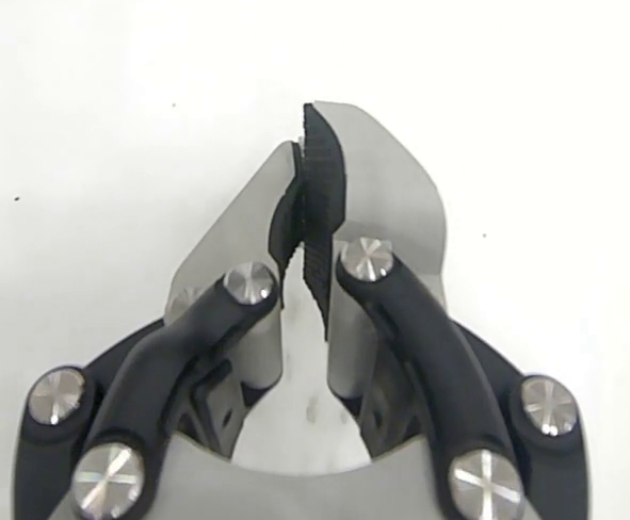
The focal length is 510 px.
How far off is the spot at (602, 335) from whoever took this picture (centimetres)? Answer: Estimated at 19.8 cm.
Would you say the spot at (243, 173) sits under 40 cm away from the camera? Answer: Yep.
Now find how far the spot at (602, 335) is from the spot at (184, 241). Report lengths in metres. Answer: They're about 0.152 m apart.
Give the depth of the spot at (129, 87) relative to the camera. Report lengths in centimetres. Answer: Estimated at 15.2 cm.
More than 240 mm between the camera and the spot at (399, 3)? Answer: Nope.
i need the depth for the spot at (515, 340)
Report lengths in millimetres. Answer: The depth is 188 mm.
